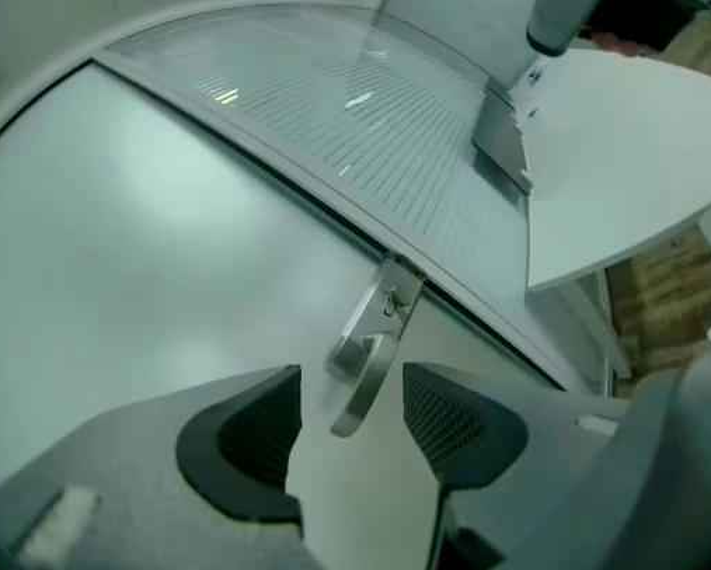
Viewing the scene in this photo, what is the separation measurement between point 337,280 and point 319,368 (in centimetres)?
11.4

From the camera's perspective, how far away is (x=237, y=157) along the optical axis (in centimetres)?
27.6

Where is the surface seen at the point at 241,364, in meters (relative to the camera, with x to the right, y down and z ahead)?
(-0.124, 0.090, 0.211)

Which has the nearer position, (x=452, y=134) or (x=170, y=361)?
(x=170, y=361)

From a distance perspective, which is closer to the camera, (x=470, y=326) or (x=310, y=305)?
(x=310, y=305)

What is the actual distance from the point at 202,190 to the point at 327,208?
187 millimetres

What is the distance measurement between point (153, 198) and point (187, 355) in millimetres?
226

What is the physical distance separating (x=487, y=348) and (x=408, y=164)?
38.5 centimetres

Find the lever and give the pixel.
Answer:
(365,358)

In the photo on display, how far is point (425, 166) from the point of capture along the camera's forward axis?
410 millimetres

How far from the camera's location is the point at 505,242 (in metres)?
0.430

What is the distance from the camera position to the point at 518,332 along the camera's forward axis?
329mm

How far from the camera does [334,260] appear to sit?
0.286 meters

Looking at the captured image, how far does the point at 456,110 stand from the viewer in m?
0.587

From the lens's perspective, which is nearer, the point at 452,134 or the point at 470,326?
the point at 470,326

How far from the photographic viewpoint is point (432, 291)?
1.042 feet

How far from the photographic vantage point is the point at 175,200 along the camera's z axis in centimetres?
22.6

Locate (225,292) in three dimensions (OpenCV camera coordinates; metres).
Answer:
(-0.153, 0.011, 0.225)
